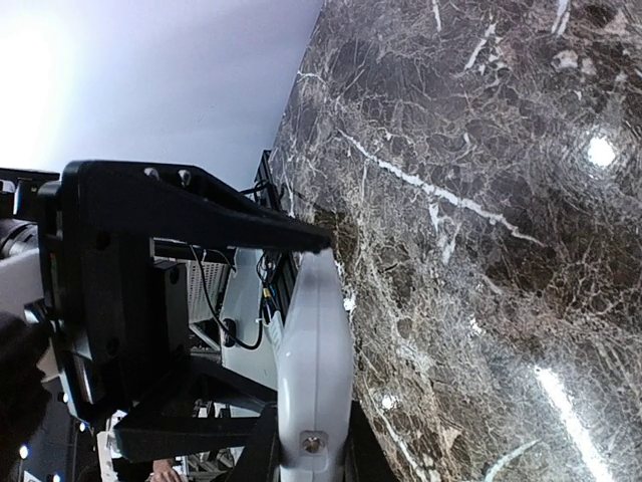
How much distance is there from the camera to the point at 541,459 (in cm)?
11.8

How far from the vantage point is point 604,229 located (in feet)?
0.367

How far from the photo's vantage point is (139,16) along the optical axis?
462mm

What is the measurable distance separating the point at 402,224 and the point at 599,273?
155 millimetres

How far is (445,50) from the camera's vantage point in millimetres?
217

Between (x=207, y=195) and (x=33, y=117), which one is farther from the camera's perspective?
(x=33, y=117)

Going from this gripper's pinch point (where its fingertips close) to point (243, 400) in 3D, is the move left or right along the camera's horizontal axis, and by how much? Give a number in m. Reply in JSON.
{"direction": "left", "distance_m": 0.031}

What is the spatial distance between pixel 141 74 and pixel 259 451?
0.661 meters

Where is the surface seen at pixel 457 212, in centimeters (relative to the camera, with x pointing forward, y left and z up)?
(20.2, -9.2, 1.9)

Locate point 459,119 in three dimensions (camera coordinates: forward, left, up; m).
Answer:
(0.204, -0.098, 0.081)

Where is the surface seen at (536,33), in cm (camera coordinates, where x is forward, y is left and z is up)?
(14.3, -12.9, 11.9)

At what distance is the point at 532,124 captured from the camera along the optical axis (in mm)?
151

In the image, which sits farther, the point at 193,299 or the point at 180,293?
the point at 193,299

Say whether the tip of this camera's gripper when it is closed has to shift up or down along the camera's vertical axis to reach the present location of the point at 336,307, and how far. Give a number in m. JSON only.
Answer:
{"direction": "up", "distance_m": 0.036}

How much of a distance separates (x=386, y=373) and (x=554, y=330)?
143mm

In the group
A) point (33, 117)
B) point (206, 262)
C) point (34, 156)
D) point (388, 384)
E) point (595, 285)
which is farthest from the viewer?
point (206, 262)

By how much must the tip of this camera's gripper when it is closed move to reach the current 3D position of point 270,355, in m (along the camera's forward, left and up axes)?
(0.409, 0.063, -0.121)

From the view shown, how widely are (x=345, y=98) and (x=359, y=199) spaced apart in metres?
0.135

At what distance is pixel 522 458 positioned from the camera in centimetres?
12.7

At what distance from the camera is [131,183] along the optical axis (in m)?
0.087

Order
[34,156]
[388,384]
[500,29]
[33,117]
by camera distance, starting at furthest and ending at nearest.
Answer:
[34,156]
[33,117]
[388,384]
[500,29]

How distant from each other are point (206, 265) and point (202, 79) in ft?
1.680

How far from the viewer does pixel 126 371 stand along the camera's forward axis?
0.405 ft

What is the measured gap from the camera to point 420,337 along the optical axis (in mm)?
219

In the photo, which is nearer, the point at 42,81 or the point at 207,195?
the point at 207,195

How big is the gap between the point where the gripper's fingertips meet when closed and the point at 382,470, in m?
0.038

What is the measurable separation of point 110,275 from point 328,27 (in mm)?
489
